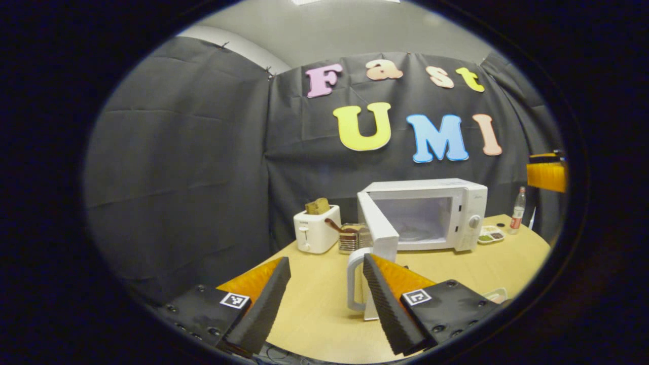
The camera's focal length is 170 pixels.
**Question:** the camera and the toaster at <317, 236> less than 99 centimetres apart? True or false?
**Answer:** true

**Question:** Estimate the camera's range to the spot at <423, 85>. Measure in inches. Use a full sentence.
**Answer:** The camera sees the spot at <423, 85> at a depth of 28.9 inches.

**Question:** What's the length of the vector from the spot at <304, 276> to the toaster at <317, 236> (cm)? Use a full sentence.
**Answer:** The segment joining the spot at <304, 276> and the toaster at <317, 236> has a length of 18.4 centimetres.

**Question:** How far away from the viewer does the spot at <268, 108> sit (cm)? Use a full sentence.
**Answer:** The depth of the spot at <268, 108> is 104.1 centimetres.

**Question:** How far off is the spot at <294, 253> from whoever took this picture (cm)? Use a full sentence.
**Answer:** The estimated depth of the spot at <294, 253> from the camera is 61.6 centimetres.

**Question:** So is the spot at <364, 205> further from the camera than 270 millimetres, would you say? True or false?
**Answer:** true

